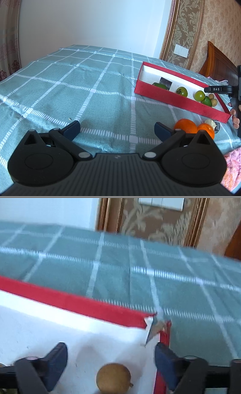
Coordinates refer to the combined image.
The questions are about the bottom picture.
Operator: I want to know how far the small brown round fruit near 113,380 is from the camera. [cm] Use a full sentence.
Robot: The estimated depth of the small brown round fruit near 113,380 from the camera is 15.2 centimetres.
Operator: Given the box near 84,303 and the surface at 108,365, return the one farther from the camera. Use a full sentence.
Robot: From the camera's viewpoint, the farther of the box near 84,303 and the surface at 108,365 is the box near 84,303.
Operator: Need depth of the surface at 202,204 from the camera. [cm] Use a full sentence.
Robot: Looking through the camera, the surface at 202,204 is about 74.8 centimetres away.
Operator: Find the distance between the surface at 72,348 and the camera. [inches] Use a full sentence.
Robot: From where the picture was taken, the surface at 72,348 is about 7.5 inches away.
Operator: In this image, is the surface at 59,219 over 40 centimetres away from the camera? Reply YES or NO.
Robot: YES.
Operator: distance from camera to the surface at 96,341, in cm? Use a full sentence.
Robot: The camera sees the surface at 96,341 at a depth of 20.2 centimetres.
